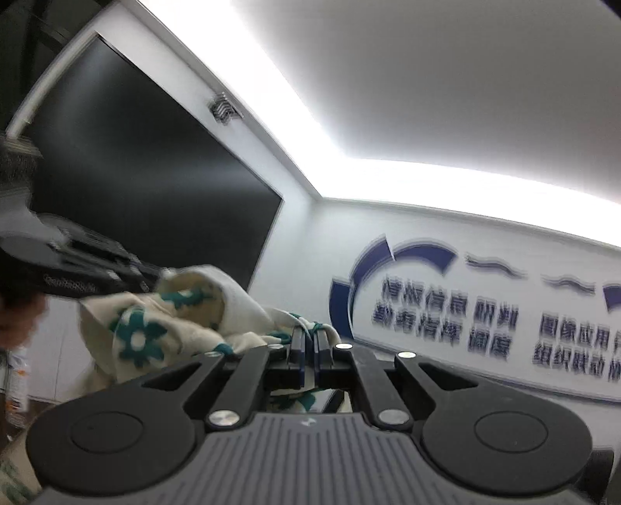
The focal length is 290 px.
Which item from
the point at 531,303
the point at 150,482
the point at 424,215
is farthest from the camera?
the point at 424,215

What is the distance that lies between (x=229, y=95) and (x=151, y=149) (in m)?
0.758

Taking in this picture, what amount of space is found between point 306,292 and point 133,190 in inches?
82.38

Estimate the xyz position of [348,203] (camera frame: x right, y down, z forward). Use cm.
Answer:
(42.6, -69.9, 323.7)

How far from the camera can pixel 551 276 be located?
6.338 feet

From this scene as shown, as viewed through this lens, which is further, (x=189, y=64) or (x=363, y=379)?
(x=189, y=64)

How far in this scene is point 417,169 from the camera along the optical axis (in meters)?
2.568

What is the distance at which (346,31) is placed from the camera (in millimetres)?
1285

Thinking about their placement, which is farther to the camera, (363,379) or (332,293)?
(332,293)

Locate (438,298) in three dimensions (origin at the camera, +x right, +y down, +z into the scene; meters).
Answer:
(1.156, 0.309, 2.440)

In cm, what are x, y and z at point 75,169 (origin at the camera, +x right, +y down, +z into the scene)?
(-130.7, -52.6, 114.8)

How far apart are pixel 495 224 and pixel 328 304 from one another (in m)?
1.866

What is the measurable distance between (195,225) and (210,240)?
21.3cm

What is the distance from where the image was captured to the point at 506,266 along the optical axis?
2.180m

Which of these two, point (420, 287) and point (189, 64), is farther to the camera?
point (420, 287)

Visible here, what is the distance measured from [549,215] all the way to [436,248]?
47.82 inches

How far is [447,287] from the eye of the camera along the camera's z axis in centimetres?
242.3

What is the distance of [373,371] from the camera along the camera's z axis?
8.1 centimetres

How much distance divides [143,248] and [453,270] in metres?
2.552

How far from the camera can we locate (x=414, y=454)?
0.044m

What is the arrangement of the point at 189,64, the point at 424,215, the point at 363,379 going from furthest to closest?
1. the point at 424,215
2. the point at 189,64
3. the point at 363,379

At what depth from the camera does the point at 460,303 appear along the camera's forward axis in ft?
7.610

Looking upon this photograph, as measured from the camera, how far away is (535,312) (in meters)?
1.932
